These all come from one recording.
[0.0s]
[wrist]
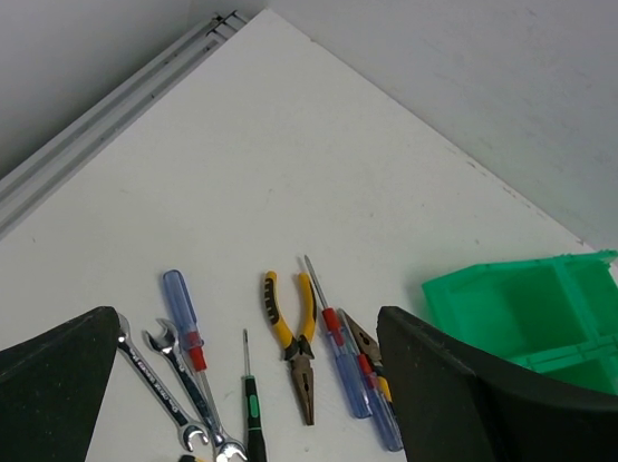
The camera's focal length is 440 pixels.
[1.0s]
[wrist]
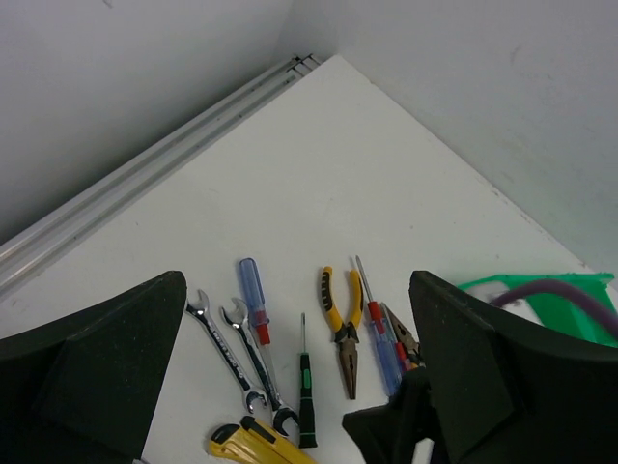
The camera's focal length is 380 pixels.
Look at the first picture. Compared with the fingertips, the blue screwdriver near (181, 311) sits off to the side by 7.4 centimetres to the left.
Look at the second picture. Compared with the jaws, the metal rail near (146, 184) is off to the left.
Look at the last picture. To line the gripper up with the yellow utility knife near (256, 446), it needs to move 4.9 centimetres to the left.
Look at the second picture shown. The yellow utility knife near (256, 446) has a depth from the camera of 36.9 centimetres.
